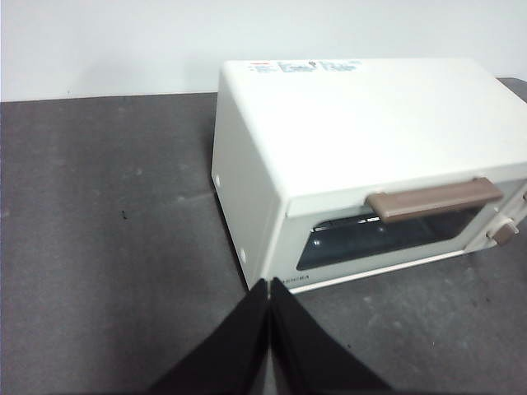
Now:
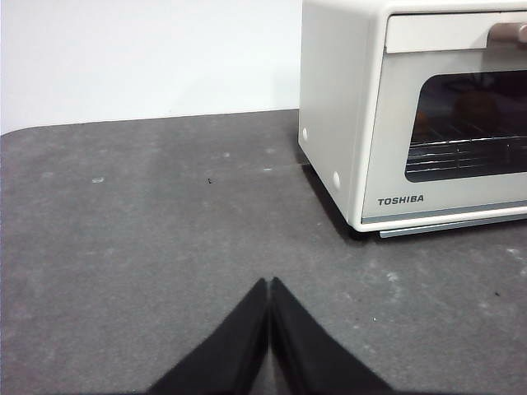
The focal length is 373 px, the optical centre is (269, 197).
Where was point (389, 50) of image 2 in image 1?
[289, 215]
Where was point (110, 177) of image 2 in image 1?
[16, 208]
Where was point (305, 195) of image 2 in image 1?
[216, 235]
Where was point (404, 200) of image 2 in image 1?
[295, 279]
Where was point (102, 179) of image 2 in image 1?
[7, 213]
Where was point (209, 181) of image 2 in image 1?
[124, 216]
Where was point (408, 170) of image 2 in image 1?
[298, 266]
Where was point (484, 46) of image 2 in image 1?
[362, 204]
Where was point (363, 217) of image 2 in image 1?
hidden
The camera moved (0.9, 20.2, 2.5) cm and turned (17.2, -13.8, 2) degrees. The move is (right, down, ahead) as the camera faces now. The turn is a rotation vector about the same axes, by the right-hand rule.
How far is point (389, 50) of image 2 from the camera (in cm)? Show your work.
Same point in image 1: (289, 215)
Lens distortion: small
Without the rotation = (289, 215) rotated by (-17.2, 13.8, -2) degrees = (390, 334)
Disparity in y = 334 - 50 = 284 px
Pixels from centre = 334 - 197 = 137 px
Depth = (focal length * move down - pixels from centre * move ahead) / disparity = (373 * 20.2 - 137 * 2.5) / 284 = (7534.6 - 342.5) / 284 = 7192.1 / 284 = 25.3 cm
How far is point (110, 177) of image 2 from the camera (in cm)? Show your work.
Same point in image 1: (16, 208)
Lens distortion: small
Without the rotation = (16, 208) rotated by (-17.2, 13.8, -2) degrees = (124, 323)
Disparity in y = 323 - 177 = 146 px
Pixels from centre = 323 - 197 = 126 px
Depth = (focal length * move down - pixels from centre * move ahead) / disparity = (373 * 20.2 - 126 * 2.5) / 146 = (7534.6 - 315) / 146 = 7219.6 / 146 = 49.4 cm
